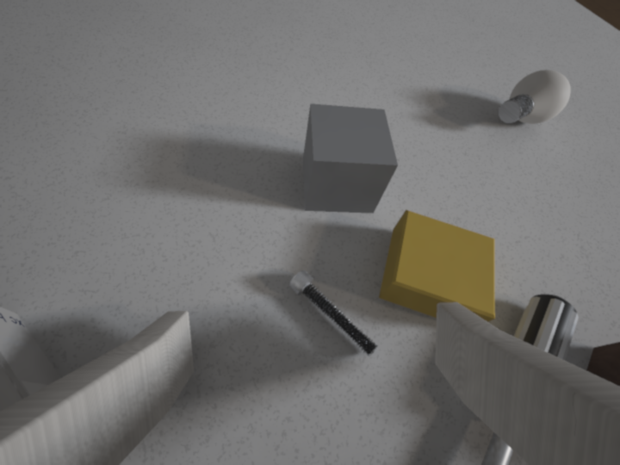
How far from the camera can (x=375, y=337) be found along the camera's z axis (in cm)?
12.6

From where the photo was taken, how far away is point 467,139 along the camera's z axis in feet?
0.643

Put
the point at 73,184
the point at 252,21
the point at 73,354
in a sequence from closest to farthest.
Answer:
the point at 73,354
the point at 73,184
the point at 252,21

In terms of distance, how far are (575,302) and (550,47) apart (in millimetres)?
250

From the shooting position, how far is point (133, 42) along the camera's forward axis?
8.15 inches

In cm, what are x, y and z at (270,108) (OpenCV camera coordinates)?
(-2.4, -7.5, 18.9)

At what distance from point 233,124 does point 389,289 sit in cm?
12.6

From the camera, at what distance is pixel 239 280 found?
131mm

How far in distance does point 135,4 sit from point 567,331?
0.328 m

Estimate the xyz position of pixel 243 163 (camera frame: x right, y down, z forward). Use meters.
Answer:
(-0.035, -0.037, 0.164)

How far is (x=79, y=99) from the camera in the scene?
17.4 cm

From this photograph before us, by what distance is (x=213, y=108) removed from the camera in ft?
0.602

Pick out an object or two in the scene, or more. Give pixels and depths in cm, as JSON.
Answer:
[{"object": "bulb", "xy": [536, 98], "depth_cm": 18.7}, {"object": "bolt", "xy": [325, 306], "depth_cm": 12.3}, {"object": "block", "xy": [439, 267], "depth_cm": 12.4}]

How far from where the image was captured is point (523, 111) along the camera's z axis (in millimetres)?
186

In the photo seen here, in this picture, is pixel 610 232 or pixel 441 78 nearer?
pixel 610 232

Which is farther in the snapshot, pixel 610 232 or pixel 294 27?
pixel 294 27

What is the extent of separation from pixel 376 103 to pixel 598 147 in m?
0.151

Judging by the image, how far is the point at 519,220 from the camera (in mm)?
167
